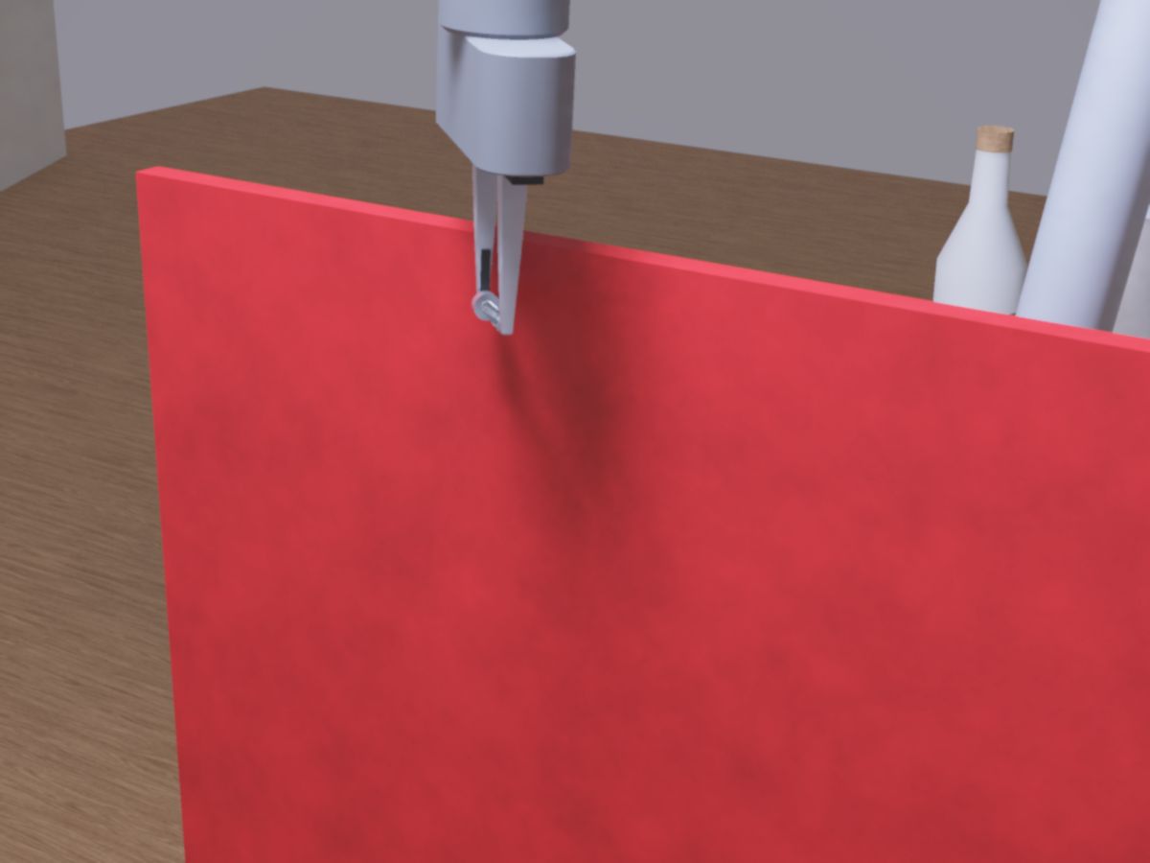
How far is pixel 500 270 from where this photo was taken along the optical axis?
926 millimetres

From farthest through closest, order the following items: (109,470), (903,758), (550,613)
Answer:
(109,470), (550,613), (903,758)

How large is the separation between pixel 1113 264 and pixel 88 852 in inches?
69.41

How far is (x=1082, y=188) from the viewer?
39.66 inches

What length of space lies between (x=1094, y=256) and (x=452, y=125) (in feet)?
1.228

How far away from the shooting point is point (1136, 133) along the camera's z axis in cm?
99.1

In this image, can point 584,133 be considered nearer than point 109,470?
No

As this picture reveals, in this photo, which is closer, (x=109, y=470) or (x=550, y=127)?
(x=550, y=127)

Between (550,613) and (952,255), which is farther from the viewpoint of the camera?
(952,255)

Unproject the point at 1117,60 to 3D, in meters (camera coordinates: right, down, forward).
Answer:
(0.301, -0.205, 0.984)

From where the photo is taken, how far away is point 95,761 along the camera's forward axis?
8.397 feet

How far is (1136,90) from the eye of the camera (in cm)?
98.4

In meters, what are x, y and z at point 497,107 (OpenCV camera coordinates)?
(-0.037, -0.156, 0.858)

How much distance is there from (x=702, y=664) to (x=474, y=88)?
353mm

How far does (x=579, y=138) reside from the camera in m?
6.709

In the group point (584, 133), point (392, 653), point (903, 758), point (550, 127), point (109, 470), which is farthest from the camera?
point (584, 133)

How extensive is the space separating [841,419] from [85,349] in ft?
11.883

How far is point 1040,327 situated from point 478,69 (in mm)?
299

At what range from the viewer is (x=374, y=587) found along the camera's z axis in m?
1.130

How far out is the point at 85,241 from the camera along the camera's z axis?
17.098ft

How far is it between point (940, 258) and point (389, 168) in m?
4.817

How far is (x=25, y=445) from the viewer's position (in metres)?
3.699

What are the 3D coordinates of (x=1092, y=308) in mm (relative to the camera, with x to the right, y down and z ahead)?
(298, -71, 1024)
